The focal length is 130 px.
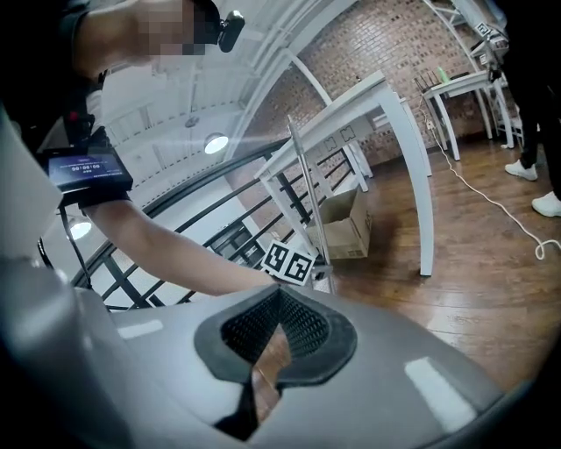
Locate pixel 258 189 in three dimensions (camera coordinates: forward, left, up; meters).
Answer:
(4.468, 0.752, 1.175)

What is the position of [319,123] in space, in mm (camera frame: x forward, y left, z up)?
(361, -128, 326)

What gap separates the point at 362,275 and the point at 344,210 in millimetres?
546

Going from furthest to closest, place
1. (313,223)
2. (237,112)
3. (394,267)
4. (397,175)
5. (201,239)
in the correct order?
(201,239), (237,112), (397,175), (313,223), (394,267)

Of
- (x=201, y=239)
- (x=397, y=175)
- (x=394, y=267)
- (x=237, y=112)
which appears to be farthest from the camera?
(x=201, y=239)

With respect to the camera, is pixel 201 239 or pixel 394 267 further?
pixel 201 239

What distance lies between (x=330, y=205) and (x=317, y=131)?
2.379 ft

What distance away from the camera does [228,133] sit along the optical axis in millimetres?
3530

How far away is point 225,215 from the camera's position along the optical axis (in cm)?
565.9

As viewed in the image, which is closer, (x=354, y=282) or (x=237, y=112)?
(x=354, y=282)

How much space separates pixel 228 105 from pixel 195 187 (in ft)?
9.896

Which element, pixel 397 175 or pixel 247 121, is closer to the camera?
pixel 397 175

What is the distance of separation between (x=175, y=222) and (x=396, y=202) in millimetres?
6170

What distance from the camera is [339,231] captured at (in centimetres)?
66.2

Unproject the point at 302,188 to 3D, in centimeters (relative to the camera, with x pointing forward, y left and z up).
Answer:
(309.0, -54.7, 83.5)

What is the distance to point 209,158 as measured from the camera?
173.46 inches

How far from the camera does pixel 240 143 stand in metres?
3.538

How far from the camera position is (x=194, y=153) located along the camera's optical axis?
346.3 cm

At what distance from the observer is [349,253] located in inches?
28.96

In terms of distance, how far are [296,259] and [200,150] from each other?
484.8 centimetres

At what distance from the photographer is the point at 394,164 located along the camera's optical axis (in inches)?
53.66

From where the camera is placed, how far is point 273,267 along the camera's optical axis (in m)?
0.247

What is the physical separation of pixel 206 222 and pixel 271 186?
208.39 inches
